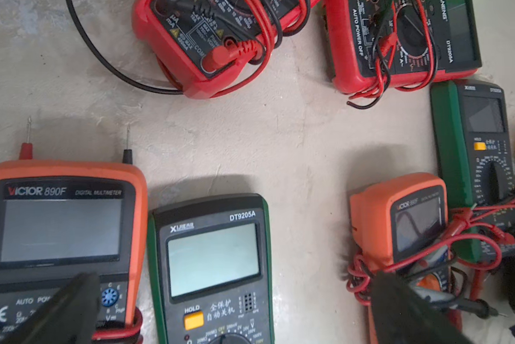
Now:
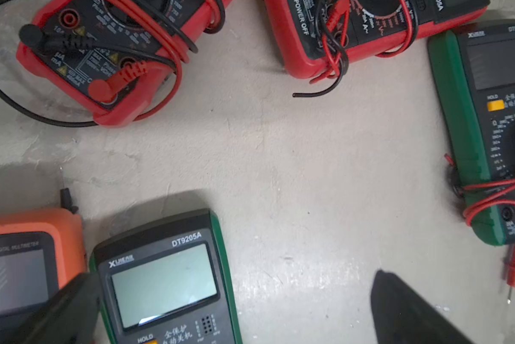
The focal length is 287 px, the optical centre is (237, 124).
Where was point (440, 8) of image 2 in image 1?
[450, 61]
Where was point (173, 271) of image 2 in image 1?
[225, 245]
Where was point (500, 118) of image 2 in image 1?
[481, 157]
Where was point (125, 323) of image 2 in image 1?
[173, 292]
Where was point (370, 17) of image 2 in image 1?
[405, 54]
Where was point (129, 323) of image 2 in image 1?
[177, 292]
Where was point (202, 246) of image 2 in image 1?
[252, 226]
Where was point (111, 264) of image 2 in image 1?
[172, 229]
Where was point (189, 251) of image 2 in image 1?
[240, 228]
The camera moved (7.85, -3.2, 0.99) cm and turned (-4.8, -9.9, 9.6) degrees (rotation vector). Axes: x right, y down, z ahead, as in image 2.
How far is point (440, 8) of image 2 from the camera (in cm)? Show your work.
In image 1: (450, 61)
Lens distortion: small, but non-square pixels can throw off triangulation
Depth ≈ 21.7 cm
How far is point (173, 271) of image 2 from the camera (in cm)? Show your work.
In image 1: (225, 245)
Lens distortion: small, but non-square pixels can throw off triangulation
Depth ≈ 18.6 cm
